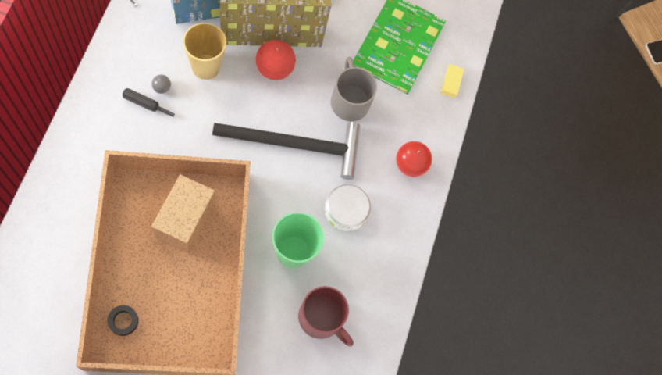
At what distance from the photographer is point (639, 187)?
7.870 feet

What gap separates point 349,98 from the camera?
1.576m

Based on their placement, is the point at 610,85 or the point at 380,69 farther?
the point at 610,85

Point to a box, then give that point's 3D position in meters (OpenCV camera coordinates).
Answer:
[275,21], at (-0.107, -0.317, 1.502)

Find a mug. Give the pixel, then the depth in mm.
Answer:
(354,91), 1581 mm

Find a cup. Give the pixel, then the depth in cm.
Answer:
[297,239], 147.2 cm

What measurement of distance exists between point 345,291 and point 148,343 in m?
0.364

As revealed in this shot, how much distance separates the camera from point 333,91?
1.526 metres

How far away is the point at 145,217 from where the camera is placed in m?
1.449

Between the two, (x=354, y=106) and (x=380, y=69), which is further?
(x=380, y=69)

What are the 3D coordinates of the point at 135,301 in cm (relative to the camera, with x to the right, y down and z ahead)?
(-34.9, 20.2, 140.0)

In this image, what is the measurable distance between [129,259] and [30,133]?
0.489m

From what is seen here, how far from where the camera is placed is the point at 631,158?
7.956 feet

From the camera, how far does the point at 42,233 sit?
4.656 ft

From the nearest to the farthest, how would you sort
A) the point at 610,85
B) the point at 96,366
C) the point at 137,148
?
the point at 96,366
the point at 137,148
the point at 610,85

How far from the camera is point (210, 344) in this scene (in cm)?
139.3

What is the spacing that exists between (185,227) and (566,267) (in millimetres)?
1323

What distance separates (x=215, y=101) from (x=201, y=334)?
45.5cm

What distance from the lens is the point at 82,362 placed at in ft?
4.261

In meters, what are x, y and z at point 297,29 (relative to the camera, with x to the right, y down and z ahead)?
(-0.065, -0.309, 1.534)
